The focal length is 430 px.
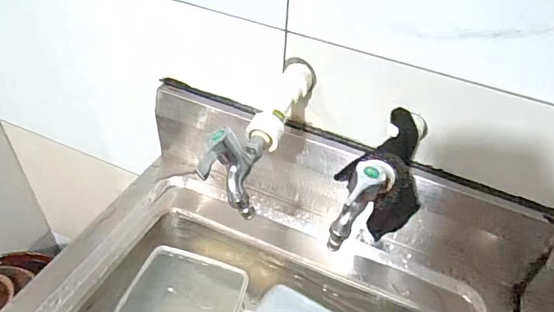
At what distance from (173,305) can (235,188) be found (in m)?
0.252

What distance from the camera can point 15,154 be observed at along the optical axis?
1181mm

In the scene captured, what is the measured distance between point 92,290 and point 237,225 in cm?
27.3

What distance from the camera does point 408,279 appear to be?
612 mm

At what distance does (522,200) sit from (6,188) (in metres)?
1.236

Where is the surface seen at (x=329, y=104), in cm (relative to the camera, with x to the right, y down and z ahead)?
(9.3, -9.1, 76.7)

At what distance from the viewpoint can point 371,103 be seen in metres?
0.764

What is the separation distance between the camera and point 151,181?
728 millimetres

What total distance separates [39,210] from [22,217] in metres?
0.045

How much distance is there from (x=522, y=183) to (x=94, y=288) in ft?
1.914

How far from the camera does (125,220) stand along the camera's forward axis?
2.172 ft

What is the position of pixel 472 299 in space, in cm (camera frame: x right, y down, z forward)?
(26.6, 19.5, 57.9)

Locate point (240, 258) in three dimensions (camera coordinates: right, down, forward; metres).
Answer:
(-0.057, 0.159, 0.676)

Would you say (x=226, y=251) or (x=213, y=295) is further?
(x=226, y=251)

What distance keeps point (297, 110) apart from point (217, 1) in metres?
0.306

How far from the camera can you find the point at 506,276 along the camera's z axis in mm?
639

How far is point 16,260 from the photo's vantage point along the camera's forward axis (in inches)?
40.34

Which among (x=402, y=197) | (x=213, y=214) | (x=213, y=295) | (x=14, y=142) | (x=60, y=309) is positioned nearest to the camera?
(x=402, y=197)

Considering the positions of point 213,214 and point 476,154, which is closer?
point 476,154

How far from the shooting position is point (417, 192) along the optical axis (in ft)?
1.932

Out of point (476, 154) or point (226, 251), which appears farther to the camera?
point (226, 251)

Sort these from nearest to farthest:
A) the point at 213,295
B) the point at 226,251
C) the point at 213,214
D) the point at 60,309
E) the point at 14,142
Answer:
the point at 60,309
the point at 213,295
the point at 226,251
the point at 213,214
the point at 14,142

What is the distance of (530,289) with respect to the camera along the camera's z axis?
1.906ft
